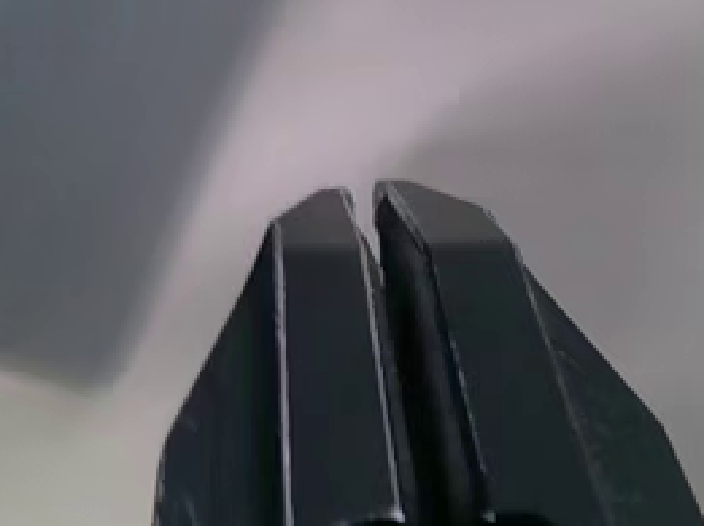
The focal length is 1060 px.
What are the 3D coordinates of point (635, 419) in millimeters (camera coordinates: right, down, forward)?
(18, 10, 69)

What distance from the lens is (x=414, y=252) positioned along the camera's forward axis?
0.259 feet

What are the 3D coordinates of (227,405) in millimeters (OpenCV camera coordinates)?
(-8, 9, 67)

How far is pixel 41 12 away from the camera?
9.8 cm

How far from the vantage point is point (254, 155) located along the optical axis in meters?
0.14

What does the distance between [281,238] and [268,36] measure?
2.76 inches

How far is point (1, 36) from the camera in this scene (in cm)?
9.4

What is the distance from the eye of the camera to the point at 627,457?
67mm

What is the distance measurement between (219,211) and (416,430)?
0.08m

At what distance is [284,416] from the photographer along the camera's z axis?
0.216ft

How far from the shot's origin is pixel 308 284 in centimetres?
7.5

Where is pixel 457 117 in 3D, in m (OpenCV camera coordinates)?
(0.013, -0.019, 0.138)

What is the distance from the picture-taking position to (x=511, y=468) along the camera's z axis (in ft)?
0.21

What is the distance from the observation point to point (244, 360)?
0.231ft
